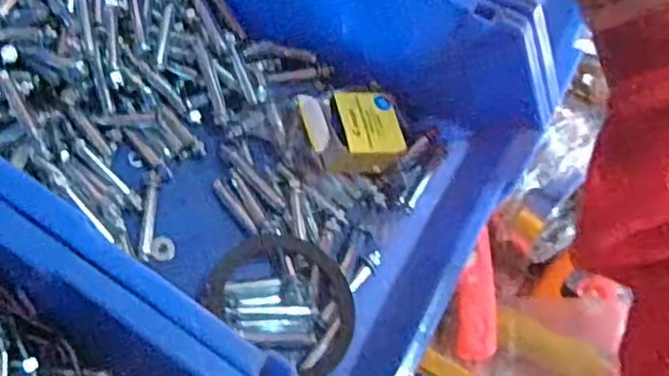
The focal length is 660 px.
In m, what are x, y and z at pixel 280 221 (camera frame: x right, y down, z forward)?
(-0.045, 0.025, 0.527)

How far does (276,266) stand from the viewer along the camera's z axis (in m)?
0.517

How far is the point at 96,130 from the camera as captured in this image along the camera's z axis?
0.521 m

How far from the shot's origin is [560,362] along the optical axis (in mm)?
699

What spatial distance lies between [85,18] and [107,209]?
0.156 metres

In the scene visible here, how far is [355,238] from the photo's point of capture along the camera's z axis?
539 mm

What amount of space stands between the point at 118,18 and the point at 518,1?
1.028ft

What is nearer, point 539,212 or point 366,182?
point 366,182

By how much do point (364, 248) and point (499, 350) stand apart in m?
0.242

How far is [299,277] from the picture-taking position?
0.513m

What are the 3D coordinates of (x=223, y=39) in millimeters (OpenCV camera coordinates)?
(-95, -127, 549)

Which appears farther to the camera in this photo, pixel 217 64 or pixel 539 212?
pixel 539 212

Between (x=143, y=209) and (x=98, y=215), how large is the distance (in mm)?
43

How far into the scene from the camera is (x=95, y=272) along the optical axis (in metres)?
0.343

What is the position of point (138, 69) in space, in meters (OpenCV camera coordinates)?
(-0.166, -0.100, 0.536)

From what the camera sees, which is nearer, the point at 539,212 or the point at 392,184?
the point at 392,184

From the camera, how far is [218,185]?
0.533 metres

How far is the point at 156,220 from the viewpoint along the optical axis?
0.520 metres

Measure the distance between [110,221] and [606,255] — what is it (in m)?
0.326

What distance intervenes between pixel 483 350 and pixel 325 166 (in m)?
0.268

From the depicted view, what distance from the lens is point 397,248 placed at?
1.767 ft
